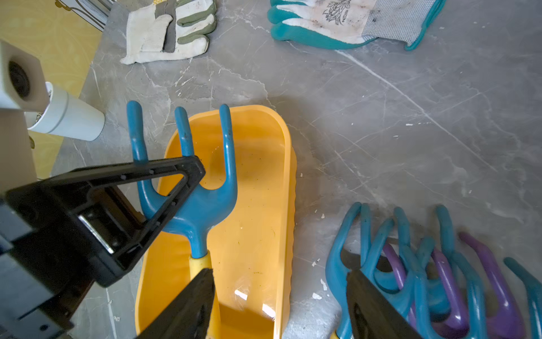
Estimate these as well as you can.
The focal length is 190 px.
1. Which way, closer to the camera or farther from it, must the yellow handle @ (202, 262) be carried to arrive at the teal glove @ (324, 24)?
farther
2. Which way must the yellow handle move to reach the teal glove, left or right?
right
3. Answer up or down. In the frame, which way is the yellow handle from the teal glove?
down
